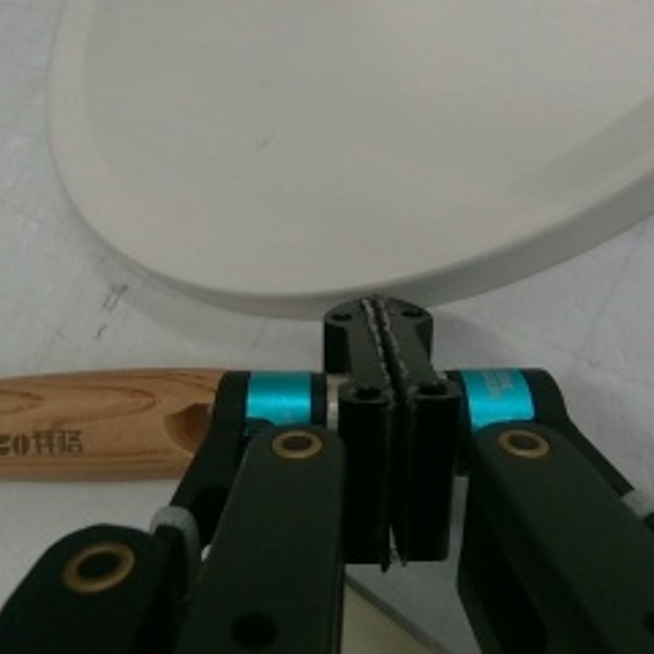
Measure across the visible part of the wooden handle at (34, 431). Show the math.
Physical size ≈ 2.2 cm
Opposite edges: (34, 377), (34, 480)
Size in pixels = 480 − 377 = 103 px
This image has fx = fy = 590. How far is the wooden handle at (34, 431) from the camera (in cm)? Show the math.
Distance = focal length × physical size ÷ size in pixels = 590 × 2.2 ÷ 103 = 12.6 cm
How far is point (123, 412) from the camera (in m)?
0.108
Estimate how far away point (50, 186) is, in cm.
18.1
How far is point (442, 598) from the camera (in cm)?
9.4
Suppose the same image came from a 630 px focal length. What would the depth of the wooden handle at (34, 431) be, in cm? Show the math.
Distance = focal length × physical size ÷ size in pixels = 630 × 2.2 ÷ 103 = 13.5 cm
